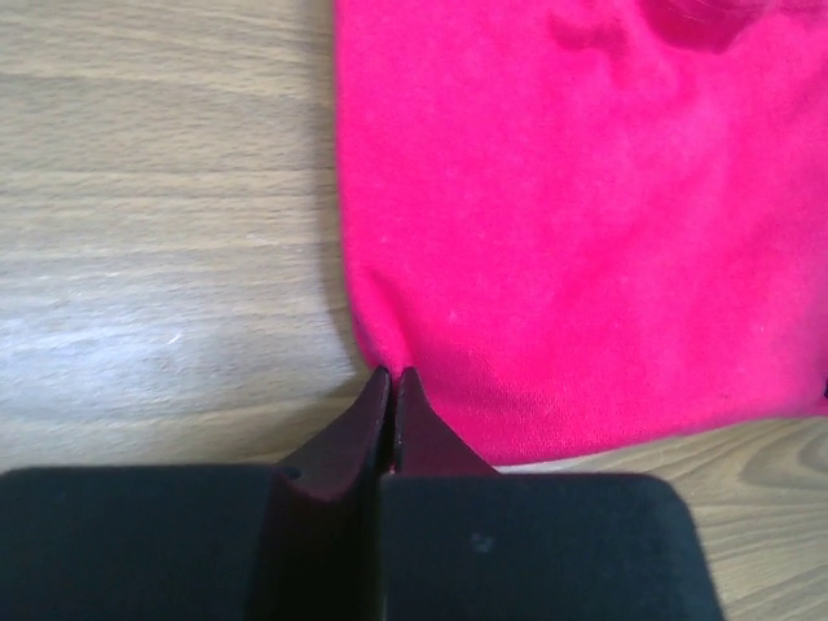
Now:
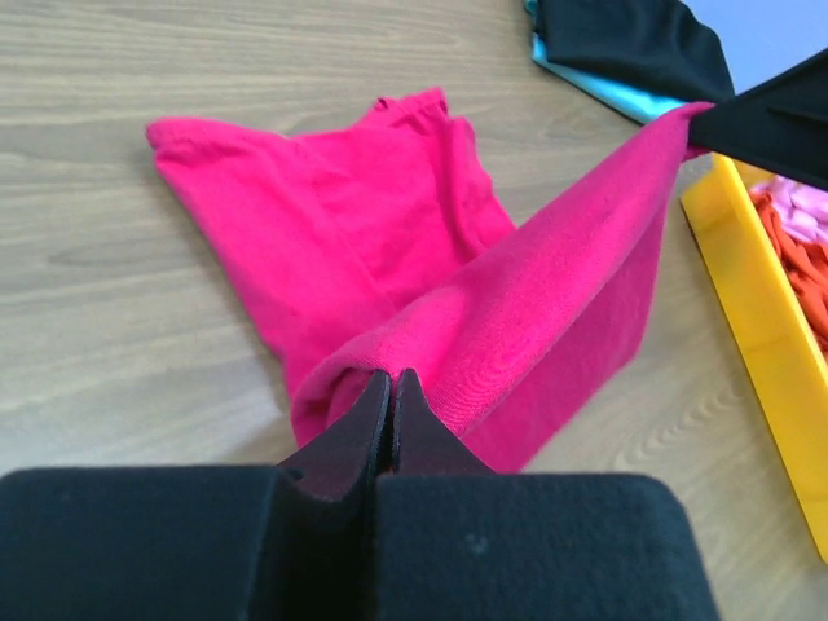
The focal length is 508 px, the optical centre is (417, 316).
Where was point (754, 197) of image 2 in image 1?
out of view
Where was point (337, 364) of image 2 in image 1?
moved
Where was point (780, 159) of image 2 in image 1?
moved
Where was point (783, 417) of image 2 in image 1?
out of view
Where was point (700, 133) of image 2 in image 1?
moved
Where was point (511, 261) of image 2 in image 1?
moved
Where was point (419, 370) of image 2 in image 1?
moved
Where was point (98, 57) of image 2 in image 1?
out of view
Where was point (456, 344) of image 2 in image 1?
moved
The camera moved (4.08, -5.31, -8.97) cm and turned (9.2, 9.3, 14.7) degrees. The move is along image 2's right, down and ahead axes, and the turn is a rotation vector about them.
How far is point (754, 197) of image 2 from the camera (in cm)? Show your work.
In image 1: out of view, so can't triangulate
Depth: about 46.7 cm
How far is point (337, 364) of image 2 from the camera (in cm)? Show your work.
In image 1: it moved, so can't triangulate
Depth: about 16.5 cm
